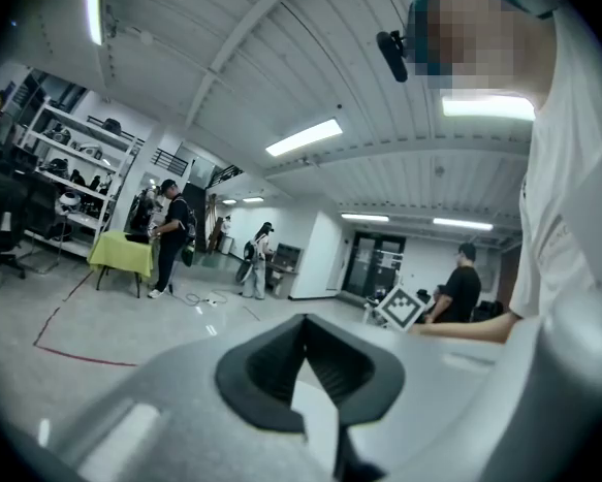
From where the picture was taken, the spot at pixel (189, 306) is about 1.86 m away.
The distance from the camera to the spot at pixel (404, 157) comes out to 2.07 m.
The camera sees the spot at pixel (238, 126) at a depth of 2.33 m.
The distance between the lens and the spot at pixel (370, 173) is 2.80 m.
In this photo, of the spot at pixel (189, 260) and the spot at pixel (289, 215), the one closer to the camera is the spot at pixel (189, 260).
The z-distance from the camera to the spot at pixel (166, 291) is 1.90 m.
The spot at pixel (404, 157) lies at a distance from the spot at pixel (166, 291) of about 4.31 m.
